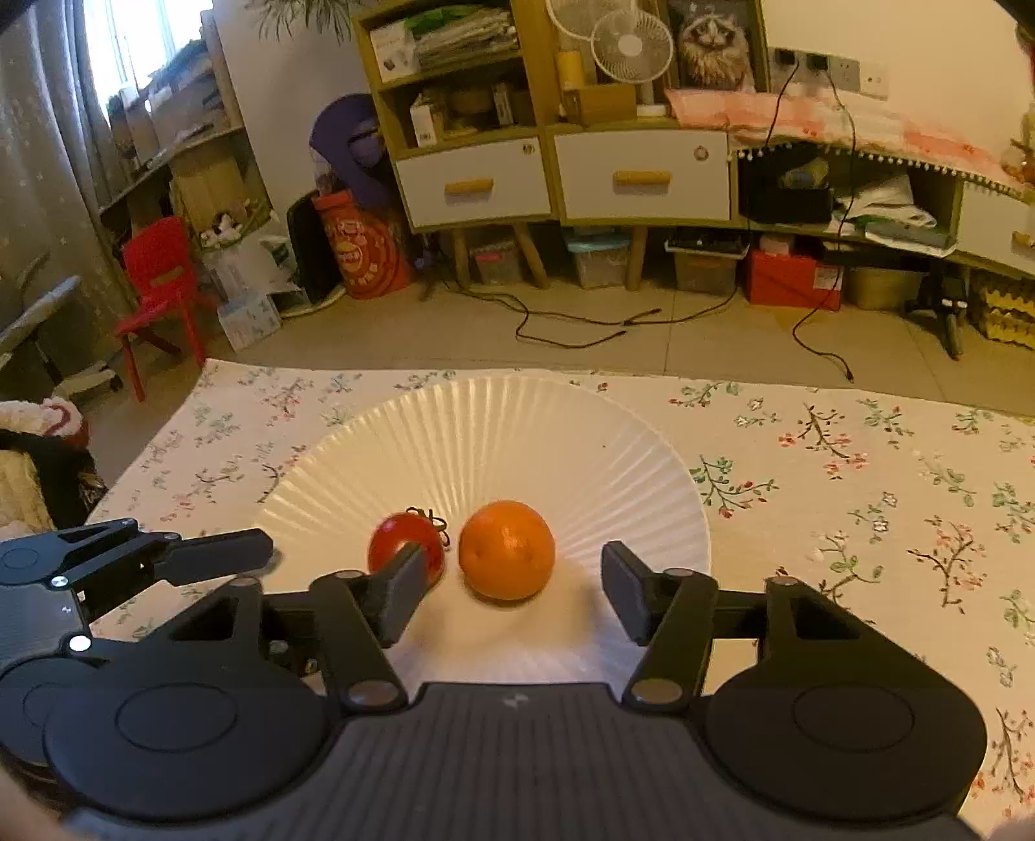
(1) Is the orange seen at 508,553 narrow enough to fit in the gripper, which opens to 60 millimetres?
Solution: Yep
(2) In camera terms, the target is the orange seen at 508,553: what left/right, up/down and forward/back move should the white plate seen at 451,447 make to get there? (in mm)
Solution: Right: 32 millimetres; down: 40 millimetres; back: 74 millimetres
